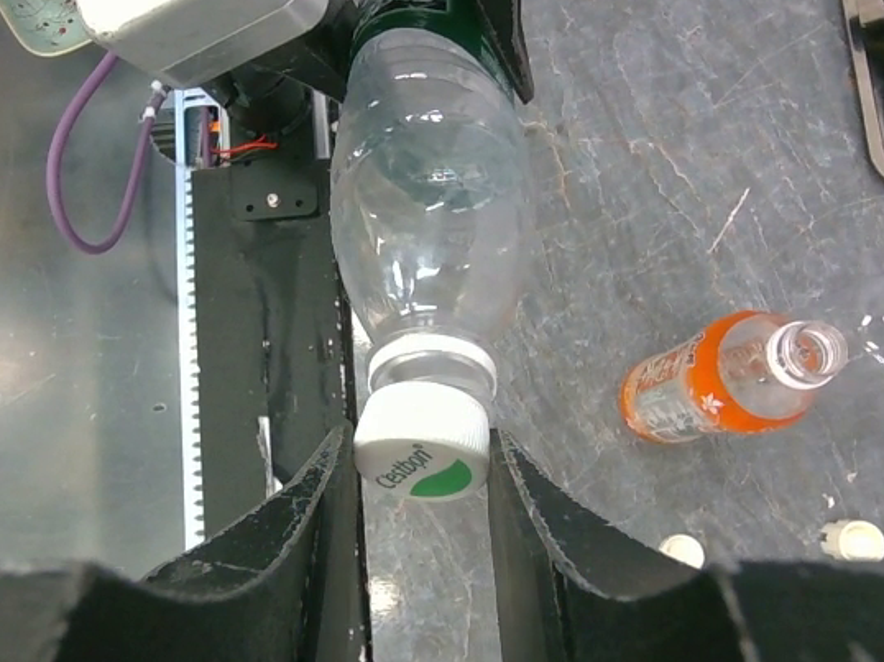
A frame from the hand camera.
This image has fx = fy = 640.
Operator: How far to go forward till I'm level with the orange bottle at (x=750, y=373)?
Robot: 109 mm.
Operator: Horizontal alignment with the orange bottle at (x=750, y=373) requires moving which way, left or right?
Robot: Right.
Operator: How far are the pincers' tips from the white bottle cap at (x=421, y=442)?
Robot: 19 mm.
